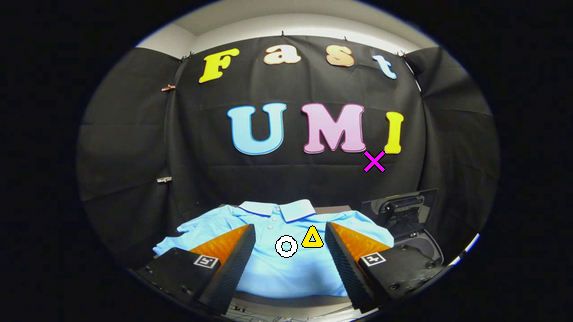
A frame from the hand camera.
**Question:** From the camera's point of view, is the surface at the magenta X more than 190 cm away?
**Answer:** No.

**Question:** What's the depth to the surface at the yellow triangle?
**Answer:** 23.2 cm.

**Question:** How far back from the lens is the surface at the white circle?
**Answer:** 20.3 cm.

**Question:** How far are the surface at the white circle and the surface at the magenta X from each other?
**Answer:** 80.1 cm.

